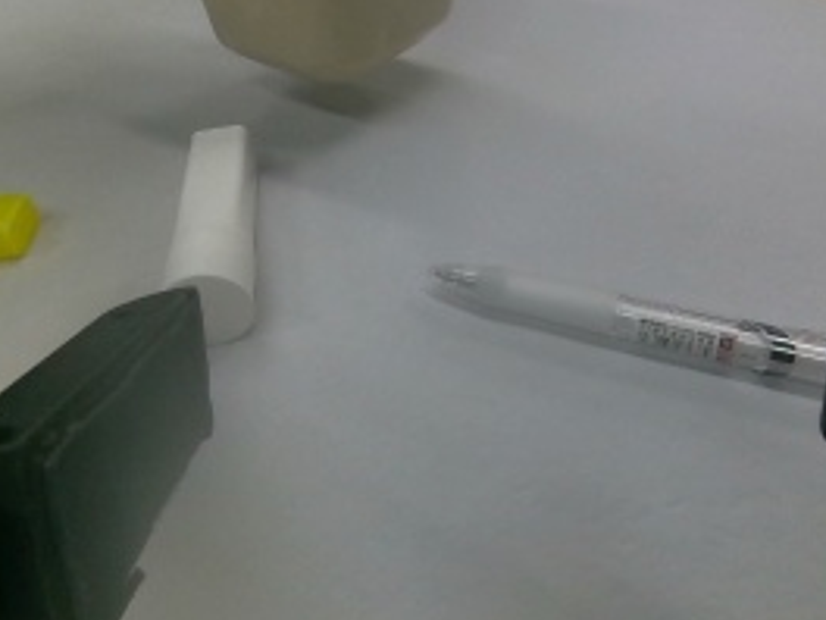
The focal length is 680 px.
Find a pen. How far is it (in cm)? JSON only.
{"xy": [636, 317], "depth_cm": 17.5}
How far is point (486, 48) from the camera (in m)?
0.32
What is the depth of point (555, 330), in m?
0.18
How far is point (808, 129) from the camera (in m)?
0.25
